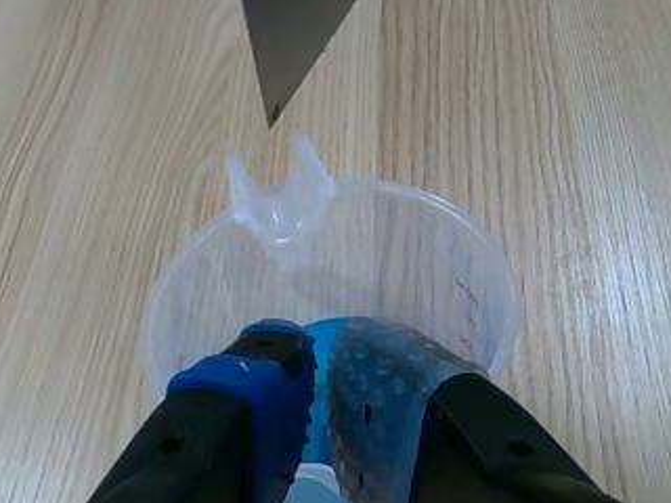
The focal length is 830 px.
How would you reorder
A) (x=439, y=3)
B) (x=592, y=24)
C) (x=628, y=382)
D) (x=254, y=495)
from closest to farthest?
(x=254, y=495) → (x=628, y=382) → (x=592, y=24) → (x=439, y=3)

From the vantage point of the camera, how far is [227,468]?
92 millimetres

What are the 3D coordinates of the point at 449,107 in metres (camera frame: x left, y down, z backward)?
(-0.051, -0.064, -0.395)

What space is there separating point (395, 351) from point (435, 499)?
2.3cm

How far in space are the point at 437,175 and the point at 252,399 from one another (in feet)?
0.900

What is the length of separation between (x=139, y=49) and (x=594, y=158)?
254 mm

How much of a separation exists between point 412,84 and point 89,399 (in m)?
0.214

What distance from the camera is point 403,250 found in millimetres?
241

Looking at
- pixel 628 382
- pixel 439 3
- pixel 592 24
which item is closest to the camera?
pixel 628 382

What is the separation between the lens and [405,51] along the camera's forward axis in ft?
1.409

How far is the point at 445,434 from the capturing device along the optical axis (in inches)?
3.83

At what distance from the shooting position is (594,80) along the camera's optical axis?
0.394m

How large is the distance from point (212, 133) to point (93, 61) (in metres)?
0.111

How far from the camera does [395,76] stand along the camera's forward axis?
41.7cm

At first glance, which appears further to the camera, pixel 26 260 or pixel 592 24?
pixel 592 24

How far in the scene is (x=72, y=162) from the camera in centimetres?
40.8

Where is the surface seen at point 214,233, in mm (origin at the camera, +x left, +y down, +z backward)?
(34, -5, -231)

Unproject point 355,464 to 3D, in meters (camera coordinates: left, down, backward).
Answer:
(-0.003, 0.032, -0.122)

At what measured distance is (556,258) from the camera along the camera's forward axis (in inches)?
12.76

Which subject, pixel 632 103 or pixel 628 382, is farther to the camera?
pixel 632 103

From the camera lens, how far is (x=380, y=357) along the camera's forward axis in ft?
0.380

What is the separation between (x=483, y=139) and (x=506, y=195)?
1.46 inches

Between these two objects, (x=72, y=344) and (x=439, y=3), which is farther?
(x=439, y=3)
